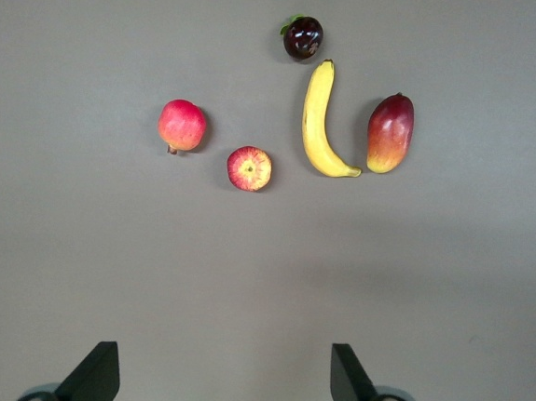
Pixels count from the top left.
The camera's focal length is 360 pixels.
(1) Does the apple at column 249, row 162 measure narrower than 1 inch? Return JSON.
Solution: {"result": false}
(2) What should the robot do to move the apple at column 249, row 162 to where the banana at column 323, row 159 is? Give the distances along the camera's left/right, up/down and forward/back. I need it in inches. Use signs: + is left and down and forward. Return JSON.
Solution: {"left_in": -4.7, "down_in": -0.3, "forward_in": 0.5}
